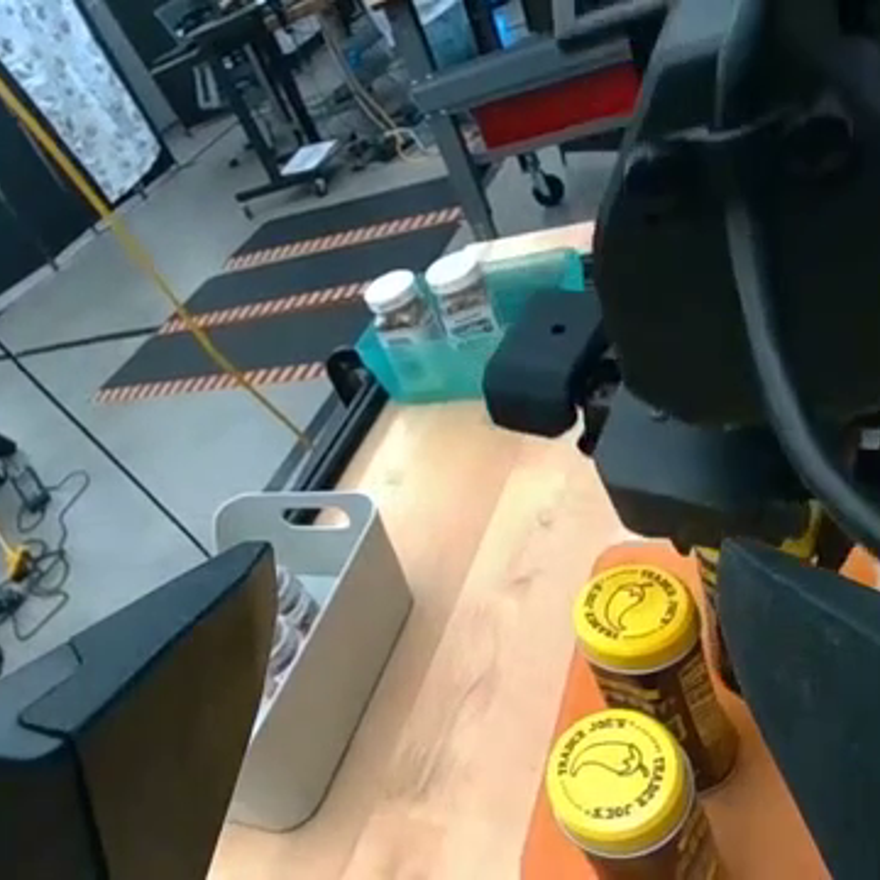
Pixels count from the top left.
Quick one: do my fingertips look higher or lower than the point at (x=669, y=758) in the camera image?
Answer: Higher.
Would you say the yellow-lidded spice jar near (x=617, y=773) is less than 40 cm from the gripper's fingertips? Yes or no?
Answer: Yes.
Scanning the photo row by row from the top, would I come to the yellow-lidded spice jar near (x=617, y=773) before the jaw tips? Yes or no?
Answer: No.
